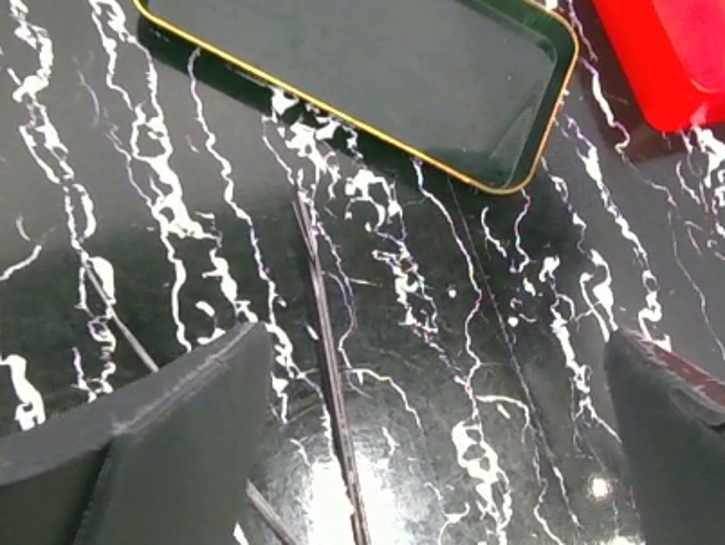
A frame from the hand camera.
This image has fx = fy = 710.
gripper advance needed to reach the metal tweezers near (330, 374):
15.3cm
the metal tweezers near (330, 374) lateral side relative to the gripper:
Left
